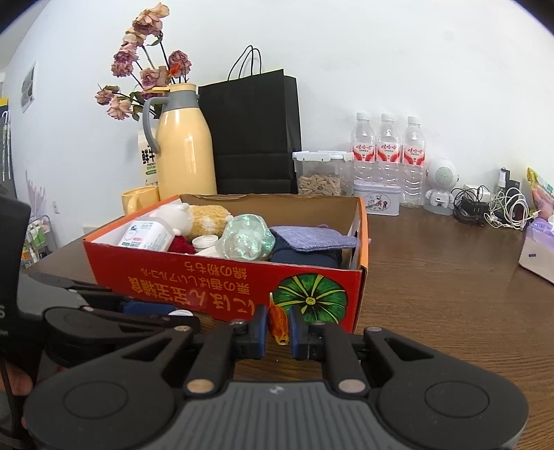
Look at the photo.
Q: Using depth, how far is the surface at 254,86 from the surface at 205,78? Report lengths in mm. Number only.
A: 250
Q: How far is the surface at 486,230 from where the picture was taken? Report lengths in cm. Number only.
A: 42.1
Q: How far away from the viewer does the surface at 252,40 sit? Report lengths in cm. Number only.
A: 54.6
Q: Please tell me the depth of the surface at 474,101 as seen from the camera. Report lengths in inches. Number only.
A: 16.8
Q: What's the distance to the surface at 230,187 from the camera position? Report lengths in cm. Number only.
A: 63.5
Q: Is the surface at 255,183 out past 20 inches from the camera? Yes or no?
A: yes
